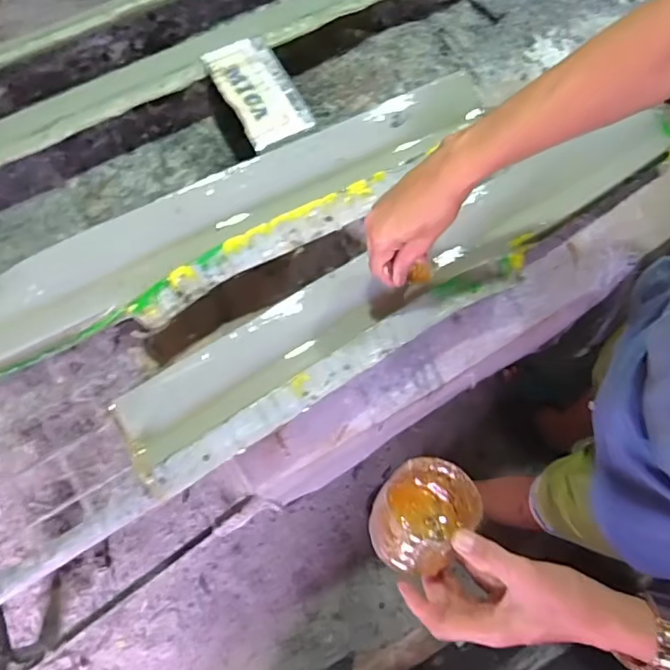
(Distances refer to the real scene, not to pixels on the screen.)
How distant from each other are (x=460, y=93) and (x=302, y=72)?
248mm

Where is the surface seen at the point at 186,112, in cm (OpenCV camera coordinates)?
(-20.3, -30.3, 72.7)

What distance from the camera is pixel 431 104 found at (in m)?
0.64

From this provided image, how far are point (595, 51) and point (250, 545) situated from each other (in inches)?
47.89

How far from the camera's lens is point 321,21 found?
707 millimetres

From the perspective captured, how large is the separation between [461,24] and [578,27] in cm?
18.7

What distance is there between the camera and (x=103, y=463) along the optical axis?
59.2 cm

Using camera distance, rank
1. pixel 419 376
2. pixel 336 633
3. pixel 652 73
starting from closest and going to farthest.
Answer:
pixel 652 73 < pixel 419 376 < pixel 336 633

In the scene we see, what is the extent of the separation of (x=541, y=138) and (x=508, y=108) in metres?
0.04

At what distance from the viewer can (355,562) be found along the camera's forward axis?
130.3 cm

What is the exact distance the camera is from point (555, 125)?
441 millimetres

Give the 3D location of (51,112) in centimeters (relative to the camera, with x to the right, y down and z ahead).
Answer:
(-35.2, -27.7, 66.6)

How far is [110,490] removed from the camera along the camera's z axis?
58.2 centimetres

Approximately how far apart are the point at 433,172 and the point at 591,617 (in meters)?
0.36

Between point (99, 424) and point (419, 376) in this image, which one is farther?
point (419, 376)

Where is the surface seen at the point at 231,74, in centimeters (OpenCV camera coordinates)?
(-12.1, -30.3, 62.1)

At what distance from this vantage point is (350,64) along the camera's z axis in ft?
2.54

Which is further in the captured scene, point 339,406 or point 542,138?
point 339,406

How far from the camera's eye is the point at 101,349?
62.9 cm

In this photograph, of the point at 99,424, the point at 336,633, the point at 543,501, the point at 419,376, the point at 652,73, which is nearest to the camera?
the point at 652,73

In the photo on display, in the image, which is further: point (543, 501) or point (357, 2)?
point (543, 501)

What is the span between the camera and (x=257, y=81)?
62.3 centimetres

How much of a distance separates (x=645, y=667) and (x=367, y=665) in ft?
3.32
